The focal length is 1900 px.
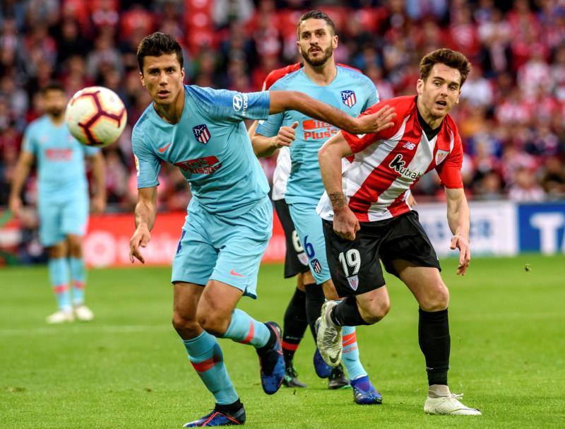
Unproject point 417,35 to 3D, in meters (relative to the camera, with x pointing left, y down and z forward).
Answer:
(-3.36, -4.46, 47.31)

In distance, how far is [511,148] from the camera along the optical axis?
4209cm

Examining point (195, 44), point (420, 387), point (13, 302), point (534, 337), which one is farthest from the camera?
point (195, 44)

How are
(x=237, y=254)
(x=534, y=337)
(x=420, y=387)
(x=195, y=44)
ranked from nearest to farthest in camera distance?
(x=237, y=254)
(x=420, y=387)
(x=534, y=337)
(x=195, y=44)

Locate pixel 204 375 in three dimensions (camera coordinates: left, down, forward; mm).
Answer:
(503, 1039, 12234)

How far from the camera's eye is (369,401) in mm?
13234

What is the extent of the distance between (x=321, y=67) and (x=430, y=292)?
3.16 metres

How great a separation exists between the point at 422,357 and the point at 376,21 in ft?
104

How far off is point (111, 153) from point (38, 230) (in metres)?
2.80

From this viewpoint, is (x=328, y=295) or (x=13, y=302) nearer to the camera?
(x=328, y=295)

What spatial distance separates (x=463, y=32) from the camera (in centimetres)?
4737

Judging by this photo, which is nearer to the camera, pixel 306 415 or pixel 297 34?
pixel 306 415

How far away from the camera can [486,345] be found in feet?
61.7

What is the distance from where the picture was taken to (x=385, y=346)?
19.2 m

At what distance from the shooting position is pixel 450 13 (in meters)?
49.4

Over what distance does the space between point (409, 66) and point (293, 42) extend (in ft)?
9.41

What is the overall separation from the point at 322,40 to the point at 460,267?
3111 millimetres

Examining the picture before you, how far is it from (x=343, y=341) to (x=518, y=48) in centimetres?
3442

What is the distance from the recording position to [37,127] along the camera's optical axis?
81.7 ft

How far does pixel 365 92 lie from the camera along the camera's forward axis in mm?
14875

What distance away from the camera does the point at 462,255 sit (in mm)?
12062

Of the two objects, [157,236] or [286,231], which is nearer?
[286,231]

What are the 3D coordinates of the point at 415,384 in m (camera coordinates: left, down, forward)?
(-1.04, 1.33, 14.85)
